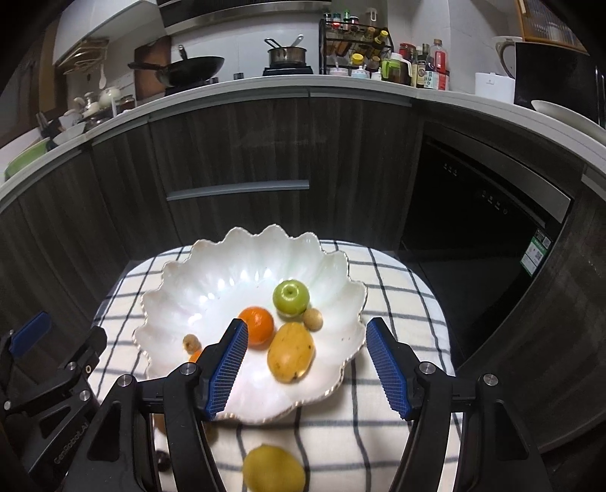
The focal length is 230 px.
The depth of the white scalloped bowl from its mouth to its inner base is 2.4 inches.
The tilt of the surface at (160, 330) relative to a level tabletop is 57°.
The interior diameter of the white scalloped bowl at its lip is 10.6 inches.
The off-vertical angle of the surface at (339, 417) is 90°.
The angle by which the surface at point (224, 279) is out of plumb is 50°.
